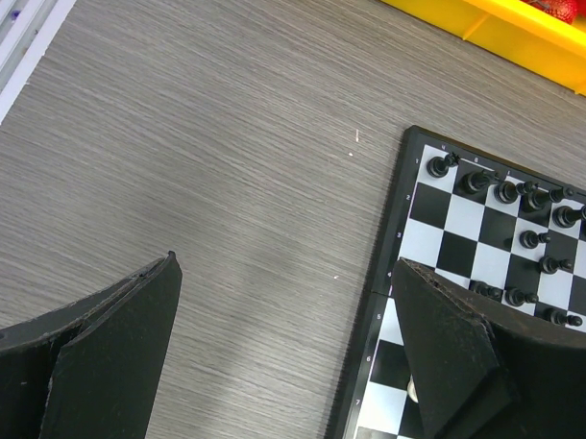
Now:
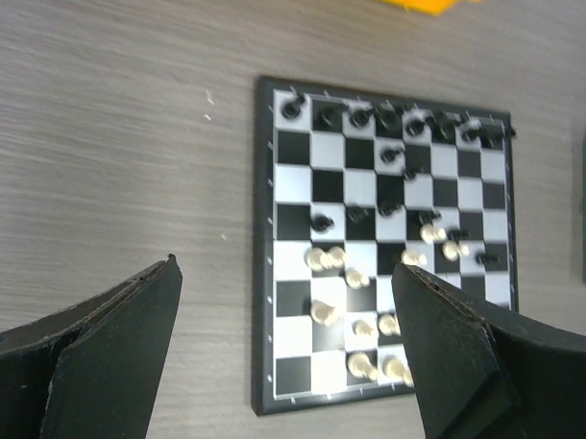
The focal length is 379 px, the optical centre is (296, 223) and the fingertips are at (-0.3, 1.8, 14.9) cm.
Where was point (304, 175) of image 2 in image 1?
[435, 236]
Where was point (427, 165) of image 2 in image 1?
[571, 261]
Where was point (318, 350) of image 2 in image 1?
[403, 433]
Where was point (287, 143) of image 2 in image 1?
[425, 200]
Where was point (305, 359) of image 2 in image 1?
[389, 437]
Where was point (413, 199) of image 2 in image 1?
[547, 293]
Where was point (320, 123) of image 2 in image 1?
[463, 188]
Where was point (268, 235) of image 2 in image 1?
[384, 290]
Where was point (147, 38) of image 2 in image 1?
[314, 68]
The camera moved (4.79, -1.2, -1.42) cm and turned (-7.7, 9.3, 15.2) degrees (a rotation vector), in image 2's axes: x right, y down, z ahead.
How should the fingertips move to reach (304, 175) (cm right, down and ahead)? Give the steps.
Same point in image 1: (435, 236)
Lens distortion: small
With the camera's turn undone = (435, 236) rotated by (7.7, -9.3, -15.2) degrees = (362, 158)
Parallax in x = 362 − 304 = 58 px
Pixels from centre = 362 − 296 = 66 px
Depth = (focal length × move right − pixels from centre × move ahead) / parallax = (379 × 4.79 − 66 × (-1.42)) / 58 = (1815.41 − (-93.72)) / 58 = 1909.13 / 58 = 32.9 cm
Right of the camera = (x − centre x) × depth / focal length = (304 − 296) × 32.9 / 379 = 0.7 cm
Down from the camera = (y − centre y) × depth / focal length = (175 − 223) × 32.9 / 379 = -4.2 cm
Offset = (right, down, depth) − fingertips = (0.7, -4.2, 32.9) − (-0.3, 1.8, 14.9) = (1.0, -6.0, 18.0) cm
Between the fingers? no
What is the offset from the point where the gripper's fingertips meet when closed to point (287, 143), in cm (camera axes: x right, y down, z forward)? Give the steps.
Same point in image 1: (425, 200)
Lens distortion: small
With the camera's turn undone = (425, 200) rotated by (7.7, -9.3, -15.2) degrees = (345, 126)
Parallax in x = 345 − 287 = 58 px
Pixels from centre = 345 − 296 = 49 px
Depth = (focal length × move right − pixels from centre × move ahead) / parallax = (379 × 4.79 − 49 × (-1.42)) / 58 = (1815.41 − (-69.58)) / 58 = 1884.99 / 58 = 32.5 cm
Right of the camera = (x − centre x) × depth / focal length = (287 − 296) × 32.5 / 379 = -0.8 cm
Down from the camera = (y − centre y) × depth / focal length = (143 − 223) × 32.5 / 379 = -6.9 cm
Offset = (right, down, depth) − fingertips = (-0.8, -6.9, 32.5) − (-0.3, 1.8, 14.9) = (-0.5, -8.7, 17.6) cm
Between the fingers? no
